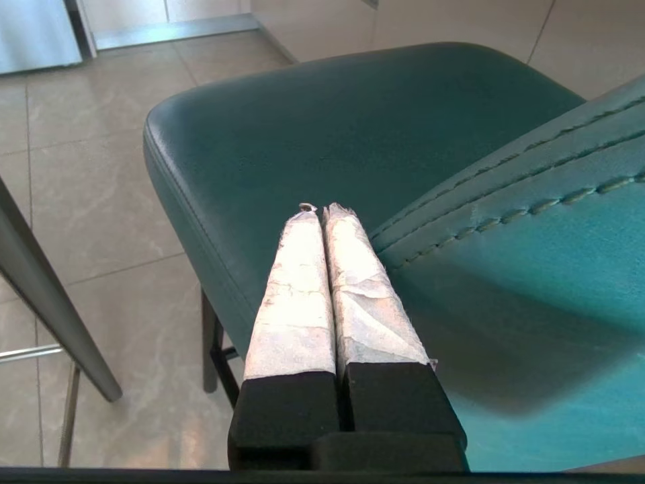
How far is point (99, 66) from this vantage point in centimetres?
165.5

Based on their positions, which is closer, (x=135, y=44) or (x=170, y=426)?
(x=170, y=426)

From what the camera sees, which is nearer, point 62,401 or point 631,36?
point 631,36

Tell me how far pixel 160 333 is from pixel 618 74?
886mm

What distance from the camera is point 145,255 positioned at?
1.025 m

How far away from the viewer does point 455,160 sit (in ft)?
1.036

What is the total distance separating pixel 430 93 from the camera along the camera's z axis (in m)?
0.362

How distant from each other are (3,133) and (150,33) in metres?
0.845

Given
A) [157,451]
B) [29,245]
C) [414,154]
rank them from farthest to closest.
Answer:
[157,451] > [29,245] > [414,154]

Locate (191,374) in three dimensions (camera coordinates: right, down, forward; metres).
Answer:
(-0.260, 0.263, 0.835)

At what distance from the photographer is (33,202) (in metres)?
1.096

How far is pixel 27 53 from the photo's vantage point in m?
1.535

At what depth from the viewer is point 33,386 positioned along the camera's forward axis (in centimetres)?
76.5

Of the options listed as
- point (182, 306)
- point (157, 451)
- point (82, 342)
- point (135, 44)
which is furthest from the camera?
point (135, 44)

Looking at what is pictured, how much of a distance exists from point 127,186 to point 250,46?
1.038 metres

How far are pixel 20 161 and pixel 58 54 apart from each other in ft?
2.094

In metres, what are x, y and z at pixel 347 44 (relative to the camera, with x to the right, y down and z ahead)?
(0.062, -0.494, 1.099)

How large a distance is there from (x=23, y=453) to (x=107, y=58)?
1566 millimetres

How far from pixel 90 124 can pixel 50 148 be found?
0.166 metres

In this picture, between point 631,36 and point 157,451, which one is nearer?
point 631,36

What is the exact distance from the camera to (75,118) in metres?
1.388

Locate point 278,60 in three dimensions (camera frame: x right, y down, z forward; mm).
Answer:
(-185, -759, 1810)

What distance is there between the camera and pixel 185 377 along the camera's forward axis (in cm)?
82.9
